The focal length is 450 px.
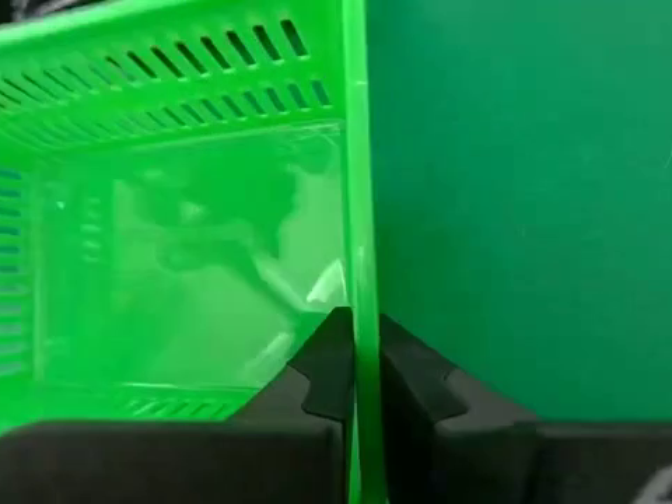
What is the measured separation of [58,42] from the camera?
0.460ft

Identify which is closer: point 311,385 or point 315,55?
point 311,385

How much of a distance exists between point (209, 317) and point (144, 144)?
0.088 metres

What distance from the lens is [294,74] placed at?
0.536 ft

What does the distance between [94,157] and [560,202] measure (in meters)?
0.206

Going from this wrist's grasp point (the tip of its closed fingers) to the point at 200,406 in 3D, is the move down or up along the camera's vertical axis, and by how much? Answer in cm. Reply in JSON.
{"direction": "down", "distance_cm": 4.1}

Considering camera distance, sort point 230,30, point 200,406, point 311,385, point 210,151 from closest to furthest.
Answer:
point 311,385 → point 230,30 → point 200,406 → point 210,151

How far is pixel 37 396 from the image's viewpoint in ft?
0.641

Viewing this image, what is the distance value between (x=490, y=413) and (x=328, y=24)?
0.401 feet

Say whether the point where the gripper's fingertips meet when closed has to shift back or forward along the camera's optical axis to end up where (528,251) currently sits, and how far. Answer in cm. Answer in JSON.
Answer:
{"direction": "forward", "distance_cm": 4.0}

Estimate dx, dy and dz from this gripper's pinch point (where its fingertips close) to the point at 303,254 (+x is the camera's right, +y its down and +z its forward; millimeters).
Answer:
(-19, -19, 77)

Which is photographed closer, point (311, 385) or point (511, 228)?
point (311, 385)

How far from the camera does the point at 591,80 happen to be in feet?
0.512

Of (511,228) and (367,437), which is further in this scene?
(511,228)

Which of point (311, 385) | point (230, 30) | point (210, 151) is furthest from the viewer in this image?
point (210, 151)

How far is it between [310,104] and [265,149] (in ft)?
0.097

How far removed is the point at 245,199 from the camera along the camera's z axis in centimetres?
19.6

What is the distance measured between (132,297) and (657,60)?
0.726ft

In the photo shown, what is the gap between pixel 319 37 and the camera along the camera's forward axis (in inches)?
5.70

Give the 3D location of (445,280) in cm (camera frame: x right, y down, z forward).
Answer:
(3.7, 1.0, 15.6)

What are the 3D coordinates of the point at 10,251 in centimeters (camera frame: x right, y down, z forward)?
(-15.9, 0.0, 21.2)

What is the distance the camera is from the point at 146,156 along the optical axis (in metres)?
0.211

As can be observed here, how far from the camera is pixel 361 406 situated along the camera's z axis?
0.087 metres

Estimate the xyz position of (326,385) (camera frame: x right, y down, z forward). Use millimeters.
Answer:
(-1, 20, 68)

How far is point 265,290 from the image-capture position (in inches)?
7.43

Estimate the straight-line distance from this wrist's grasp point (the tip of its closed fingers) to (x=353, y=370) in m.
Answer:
0.025

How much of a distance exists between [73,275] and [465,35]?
0.206 meters
